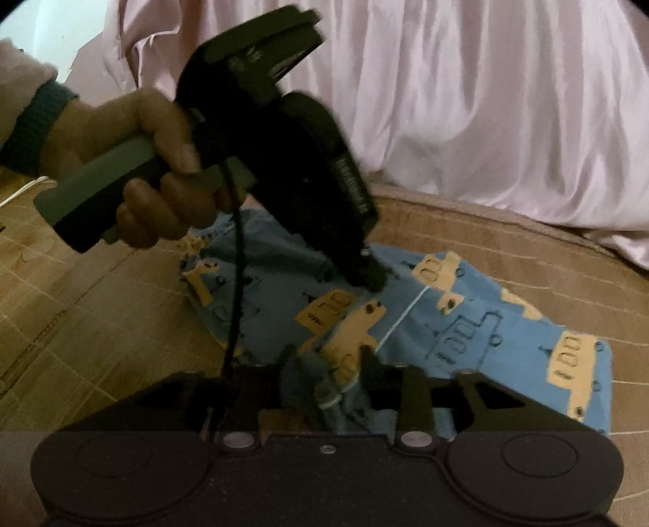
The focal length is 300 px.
relative depth the point at [145, 369] wrt the point at [234, 163] - 3.6 cm.
camera depth of the point at [175, 181] - 12.6 cm.
less depth (the point at [93, 390] vs the point at [402, 40]) - The point at [93, 390].
farther from lens, the point at [201, 281] or the point at [215, 189] - The point at [201, 281].
straight-line distance the point at [93, 390] to the point at [402, 40] - 55.6 cm.
